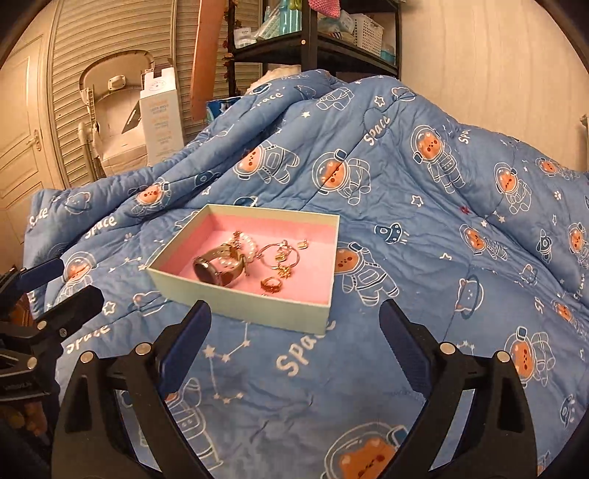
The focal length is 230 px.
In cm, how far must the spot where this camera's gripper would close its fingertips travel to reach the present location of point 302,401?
10.4

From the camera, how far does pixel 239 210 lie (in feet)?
1.054

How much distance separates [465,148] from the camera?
0.336 metres

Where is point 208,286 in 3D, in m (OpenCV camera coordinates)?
(-0.079, 0.046, 0.197)

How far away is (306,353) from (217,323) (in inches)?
3.82

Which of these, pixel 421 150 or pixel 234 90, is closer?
pixel 421 150

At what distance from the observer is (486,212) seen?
320 mm

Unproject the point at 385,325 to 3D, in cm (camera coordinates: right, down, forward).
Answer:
(4.6, 4.4, 10.2)

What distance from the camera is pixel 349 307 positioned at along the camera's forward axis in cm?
23.4

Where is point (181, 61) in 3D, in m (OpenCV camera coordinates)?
(-0.754, -1.183, 1.030)

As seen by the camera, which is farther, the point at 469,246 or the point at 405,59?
the point at 405,59

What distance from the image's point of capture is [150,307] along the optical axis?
222 millimetres

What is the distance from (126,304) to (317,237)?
277 mm

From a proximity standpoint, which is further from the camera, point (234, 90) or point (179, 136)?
point (234, 90)

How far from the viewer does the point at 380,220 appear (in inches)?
14.39

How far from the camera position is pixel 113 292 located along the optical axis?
0.224 metres

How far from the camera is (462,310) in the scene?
0.209 meters

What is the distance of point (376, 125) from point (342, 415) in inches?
16.52

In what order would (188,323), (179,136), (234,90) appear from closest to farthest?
(188,323)
(179,136)
(234,90)

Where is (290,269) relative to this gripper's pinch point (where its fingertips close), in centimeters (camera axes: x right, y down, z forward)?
(-0.5, 0.3, 15.5)

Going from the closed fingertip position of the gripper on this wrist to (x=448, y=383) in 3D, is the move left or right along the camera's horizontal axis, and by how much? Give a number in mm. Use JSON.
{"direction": "right", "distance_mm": 46}

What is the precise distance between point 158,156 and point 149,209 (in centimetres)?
30.6

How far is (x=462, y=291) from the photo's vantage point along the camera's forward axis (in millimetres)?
228

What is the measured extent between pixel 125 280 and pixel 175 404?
0.617 feet

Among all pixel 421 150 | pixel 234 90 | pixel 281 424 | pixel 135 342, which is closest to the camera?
pixel 281 424

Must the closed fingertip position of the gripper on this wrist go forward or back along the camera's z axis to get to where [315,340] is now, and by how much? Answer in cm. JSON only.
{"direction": "forward", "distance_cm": 7.4}

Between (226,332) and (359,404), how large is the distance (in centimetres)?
14.4
